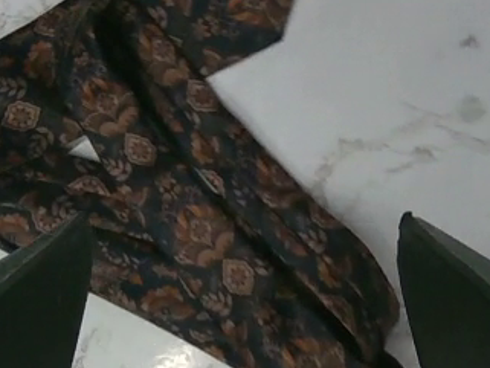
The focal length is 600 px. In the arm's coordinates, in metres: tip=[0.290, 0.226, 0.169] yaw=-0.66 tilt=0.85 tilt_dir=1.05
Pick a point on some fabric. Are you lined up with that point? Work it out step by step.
Fabric: at (217, 249)
Going straight down, the gripper lands at: (294, 183)
Error right in the picture ≈ -0.038 m
Error up in the picture ≈ -0.033 m
Picture right, in the arm's axes = (cos(yaw), sin(yaw)) = (cos(-0.66), sin(-0.66)) = (0.790, -0.613)
Picture up, in the arm's axes = (-sin(yaw), cos(yaw)) = (0.613, 0.790)
Move = error right × picture right + error up × picture up = -0.038 × (0.790, -0.613) + (-0.033) × (0.613, 0.790) = (-0.050, -0.003) m
New position = tip + move = (0.290, 0.226) + (-0.050, -0.003) = (0.240, 0.223) m
Distance to move = √((-0.050)² + (-0.003)²) = 0.050 m
Lined up (within 0.02 m)? 0.050 ≥ 0.02, so no
